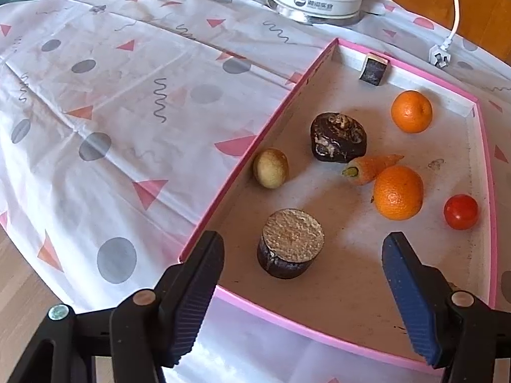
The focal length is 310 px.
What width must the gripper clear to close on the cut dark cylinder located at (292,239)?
3.2cm.

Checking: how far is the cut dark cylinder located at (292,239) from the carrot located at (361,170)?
7.9cm.

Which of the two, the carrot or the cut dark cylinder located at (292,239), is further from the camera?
The carrot.

